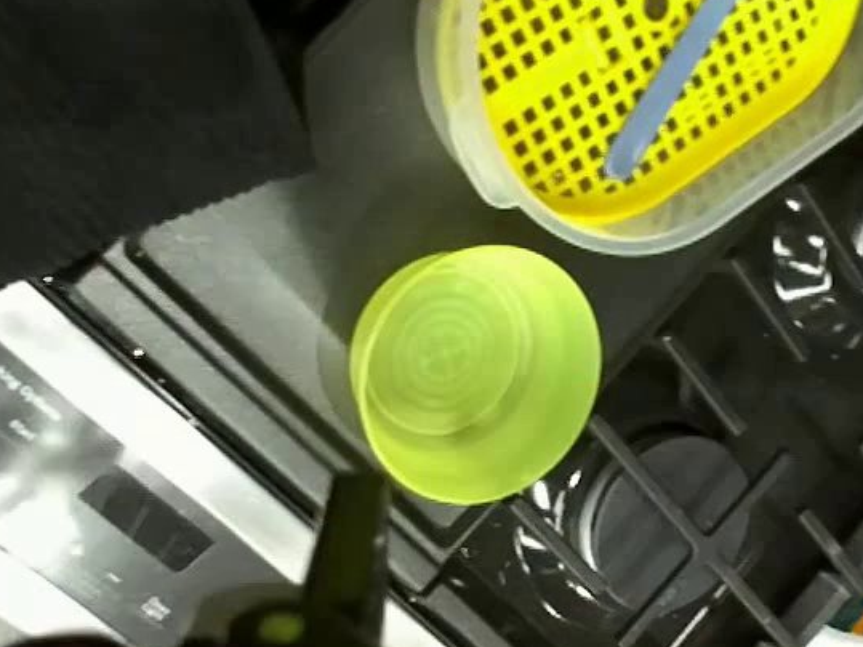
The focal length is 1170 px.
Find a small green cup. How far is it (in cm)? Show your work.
Location: (476, 373)
Endpoints: (352, 397), (603, 353)
Apparent size = √((603 − 352)² + (397 − 353)²) = 255 px
Real size ≈ 12.0 cm
Distance = focal length × real size / apparent size = 1170 × 12.0 / 255 = 55.1 cm
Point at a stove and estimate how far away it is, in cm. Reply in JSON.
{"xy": [663, 513], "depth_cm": 69.1}
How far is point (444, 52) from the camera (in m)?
0.472
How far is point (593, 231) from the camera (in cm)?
52.2
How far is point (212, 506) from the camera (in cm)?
55.5
